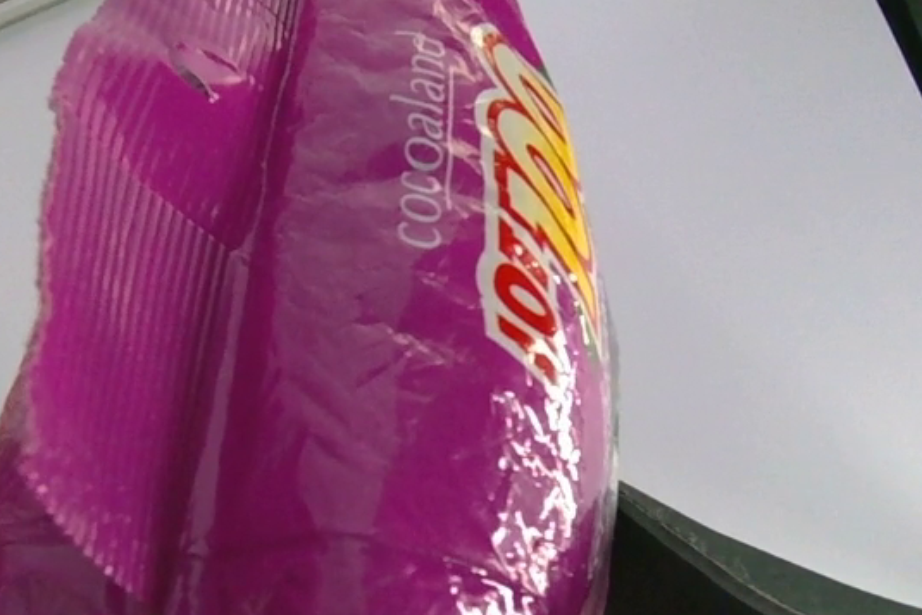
lateral move to align with the magenta bag @ (x=281, y=555): 6 mm left
the magenta bag @ (x=281, y=555) distance from viewpoint: 70 mm
